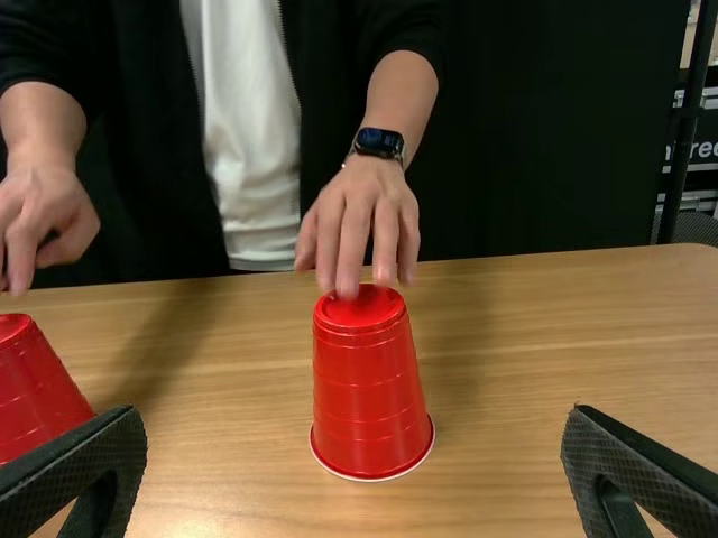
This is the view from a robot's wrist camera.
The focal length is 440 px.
The z-distance from the camera to the surface at (162, 306) is 58.1 centimeters.
The distance of the surface at (622, 169) from the surface at (144, 404) is about 88.2 centimeters.
In this image, the depth of the surface at (627, 277) is roughly 53.0 centimeters.
The surface at (576, 161) sits deeper in the scene than the surface at (248, 105), by 22.1 centimeters.
Between the surface at (622, 169) and the surface at (144, 404), the one more in the foreground is the surface at (144, 404).
